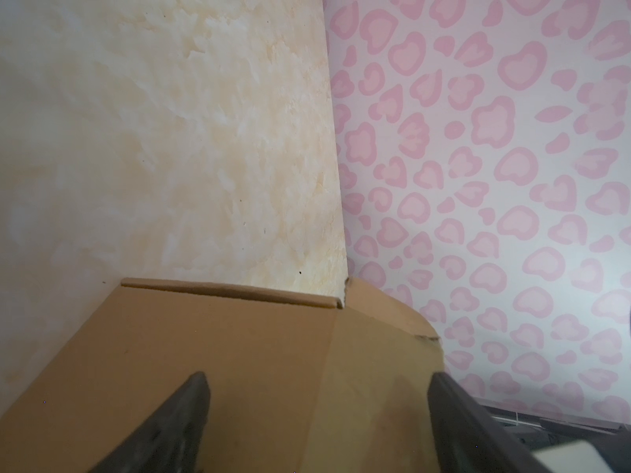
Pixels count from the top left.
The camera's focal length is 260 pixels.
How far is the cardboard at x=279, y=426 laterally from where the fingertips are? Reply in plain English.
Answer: That's 0.012 meters left.
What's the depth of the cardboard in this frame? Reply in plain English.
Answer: Depth: 0.090 meters.
